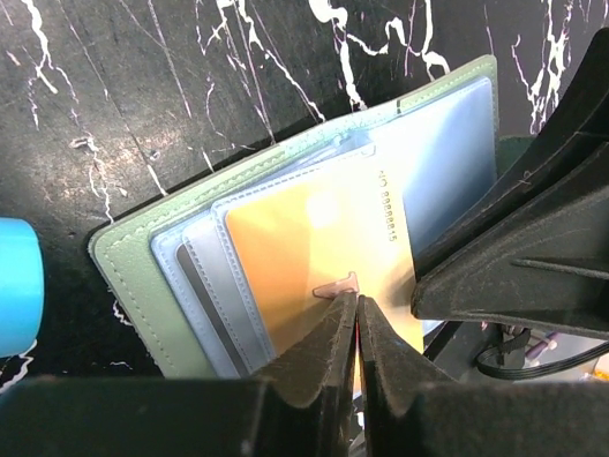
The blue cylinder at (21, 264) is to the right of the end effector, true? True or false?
false
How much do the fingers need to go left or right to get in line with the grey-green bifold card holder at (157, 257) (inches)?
left 1.9in
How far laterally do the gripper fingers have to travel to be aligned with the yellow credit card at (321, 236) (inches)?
left 0.4in
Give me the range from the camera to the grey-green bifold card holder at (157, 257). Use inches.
4.4in
